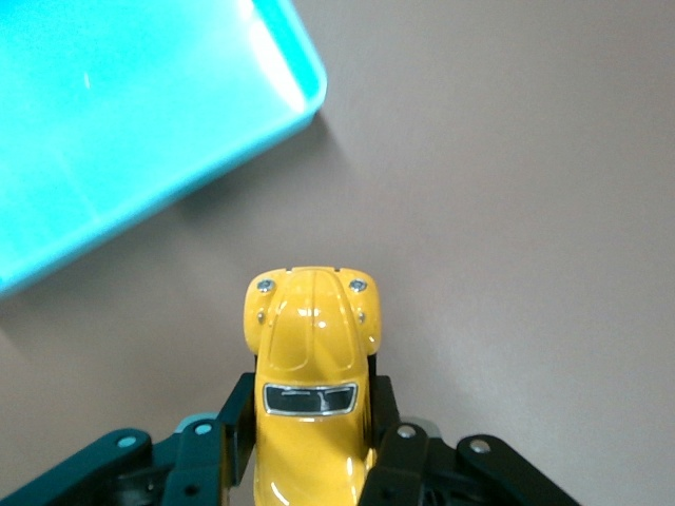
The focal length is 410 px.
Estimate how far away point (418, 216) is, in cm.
34.3
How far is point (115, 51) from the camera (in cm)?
31.3
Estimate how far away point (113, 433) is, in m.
0.110
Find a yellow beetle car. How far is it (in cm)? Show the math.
Location: (312, 331)
Edge pixels: (255, 386), (368, 386)
Size in pixels = 368 - 255 = 113 px
True size: about 3.8 cm
Distance from the camera = focal length * true size / size in pixels = 410 * 3.8 / 113 = 13.8 cm
